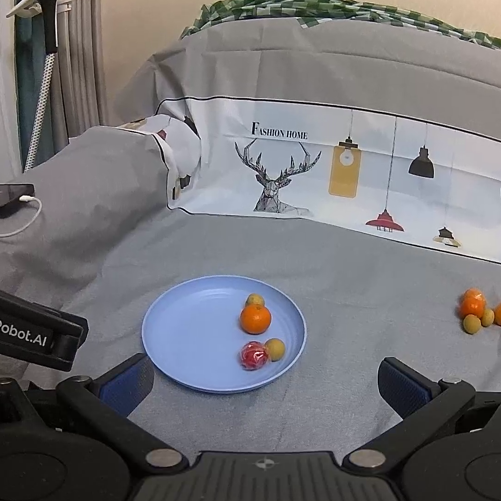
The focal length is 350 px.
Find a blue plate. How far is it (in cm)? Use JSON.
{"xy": [194, 337], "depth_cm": 42.2}
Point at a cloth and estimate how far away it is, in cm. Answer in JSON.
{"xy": [312, 8], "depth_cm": 64.1}
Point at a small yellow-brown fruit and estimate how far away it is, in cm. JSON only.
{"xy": [471, 325], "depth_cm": 44.1}
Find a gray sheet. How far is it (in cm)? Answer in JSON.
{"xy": [107, 245], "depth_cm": 53.0}
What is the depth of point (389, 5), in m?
0.660
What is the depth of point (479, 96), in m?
0.584
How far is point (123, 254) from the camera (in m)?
0.565
